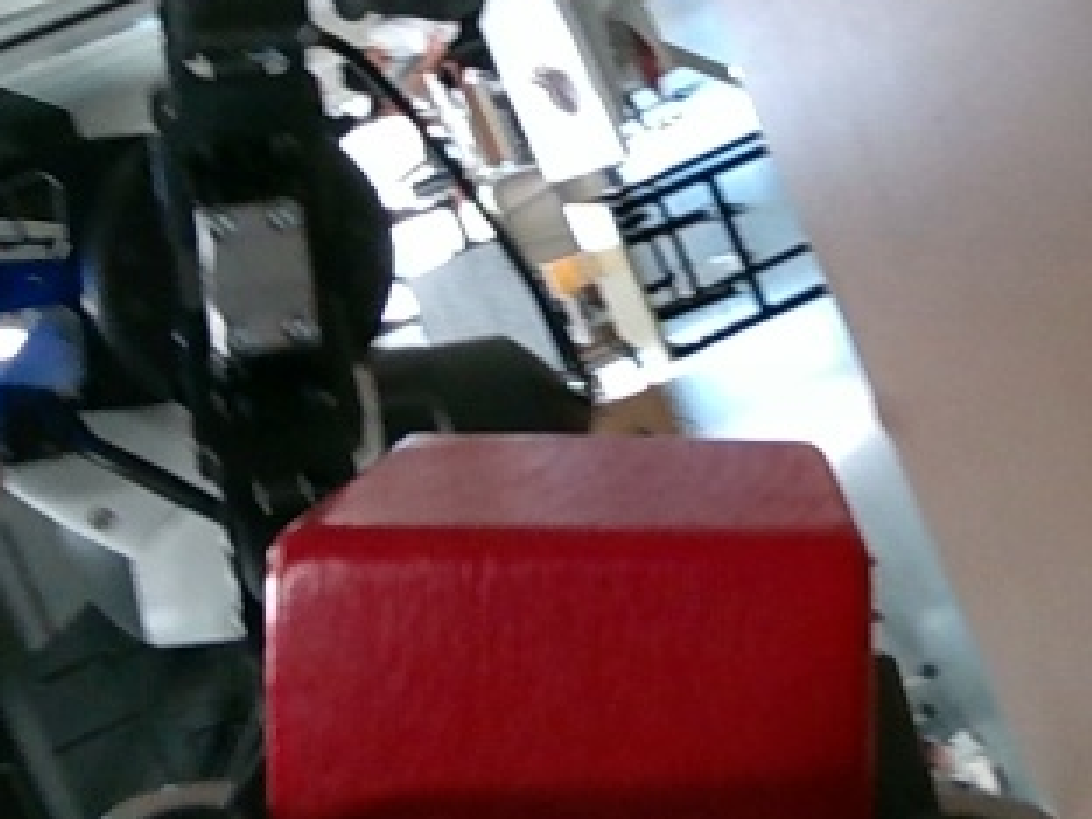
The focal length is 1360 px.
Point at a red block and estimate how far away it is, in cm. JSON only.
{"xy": [572, 663], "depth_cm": 11.6}
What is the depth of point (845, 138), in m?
1.11
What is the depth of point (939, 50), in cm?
85.9
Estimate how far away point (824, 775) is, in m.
0.12
